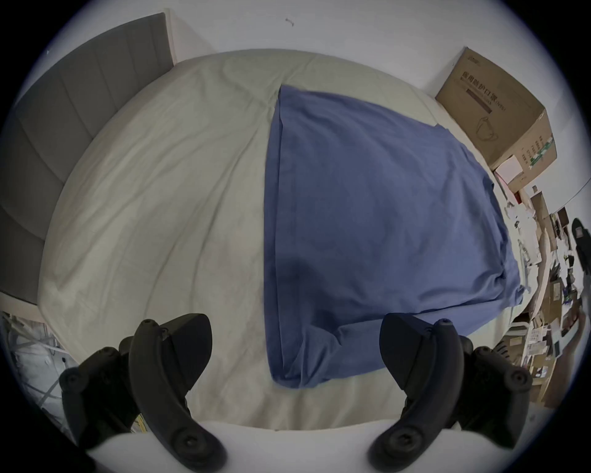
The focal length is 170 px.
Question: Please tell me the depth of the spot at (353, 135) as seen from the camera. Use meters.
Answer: 0.243 meters.

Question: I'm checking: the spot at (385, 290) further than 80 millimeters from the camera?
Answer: Yes.

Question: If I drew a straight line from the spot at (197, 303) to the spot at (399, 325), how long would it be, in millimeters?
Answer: 156 millimeters.

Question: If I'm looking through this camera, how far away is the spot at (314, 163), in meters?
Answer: 0.206 meters.

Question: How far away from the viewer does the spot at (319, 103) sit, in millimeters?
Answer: 274 millimeters.

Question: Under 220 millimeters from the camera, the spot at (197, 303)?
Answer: Yes.

